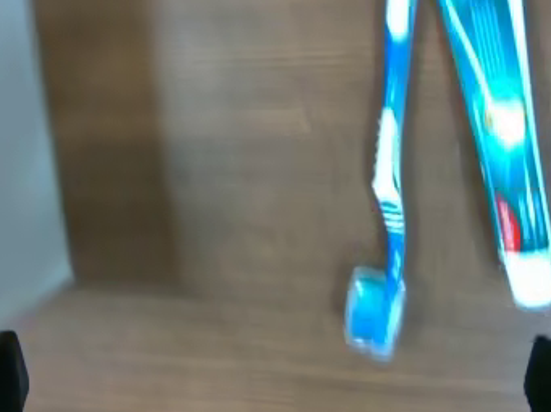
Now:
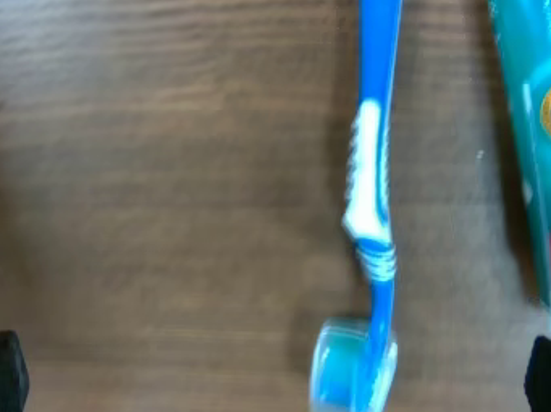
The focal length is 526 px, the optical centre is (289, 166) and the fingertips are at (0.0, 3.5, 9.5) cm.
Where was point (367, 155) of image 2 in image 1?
[386, 143]
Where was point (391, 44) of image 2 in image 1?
[403, 81]
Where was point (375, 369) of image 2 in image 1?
[390, 301]
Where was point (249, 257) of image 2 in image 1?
[312, 219]
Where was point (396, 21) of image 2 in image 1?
[406, 70]
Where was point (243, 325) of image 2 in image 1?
[303, 271]
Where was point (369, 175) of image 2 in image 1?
[386, 155]
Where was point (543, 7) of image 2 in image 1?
[479, 55]
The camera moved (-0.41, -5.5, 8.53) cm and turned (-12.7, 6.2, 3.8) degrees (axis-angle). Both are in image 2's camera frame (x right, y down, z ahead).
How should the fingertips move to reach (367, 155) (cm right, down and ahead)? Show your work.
Match in image 1: (386, 143)
Lens distortion: small
With the camera's turn undone = (386, 143) rotated by (12.7, -6.2, -3.8) degrees = (325, 19)
Parallax in y = 19 - 155 = -136 px
Pixels from centre = 19 - 166 = -147 px
Depth = (focal length * move down - pixels from centre * move ahead) / parallax = (526 * (-5.5) - (-147) * 8.53) / (-136) = (-2893 - (-1253.91)) / (-136) = -1639.09 / (-136) = 12.1 cm
Right of the camera = (x - centre x) * depth / focal length = (367 - 289) * 12.1 / 526 = 1.8 cm
Down from the camera = (y - centre y) * depth / focal length = (155 - 166) * 12.1 / 526 = -0.3 cm
From the fingertips = (right, down, depth) - fingertips = (1.8, -0.3, 12.1) - (0.0, 3.5, 9.5) = (1.8, -3.8, 2.6) cm
If I closed now, would that point be between the fingertips? no
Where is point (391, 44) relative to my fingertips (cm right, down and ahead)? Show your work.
Match in image 1: (403, 81)
Lens distortion: small
With the camera's turn undone = (403, 81) rotated by (12.7, -6.2, -3.8) degrees = (340, -49)
Parallax in y = -49 - 44 = -93 px
Pixels from centre = -49 - 166 = -215 px
Depth = (focal length * move down - pixels from centre * move ahead) / parallax = (526 * (-5.5) - (-215) * 8.53) / (-93) = (-2893 - (-1833.95)) / (-93) = -1059.05 / (-93) = 11.4 cm
Right of the camera = (x - centre x) * depth / focal length = (391 - 289) * 11.4 / 526 = 2.2 cm
Down from the camera = (y - centre y) * depth / focal length = (44 - 166) * 11.4 / 526 = -2.6 cm
From the fingertips = (right, down, depth) - fingertips = (2.2, -2.6, 11.4) - (0.0, 3.5, 9.5) = (2.2, -6.1, 1.9) cm
If I closed now, would that point be between the fingertips? no
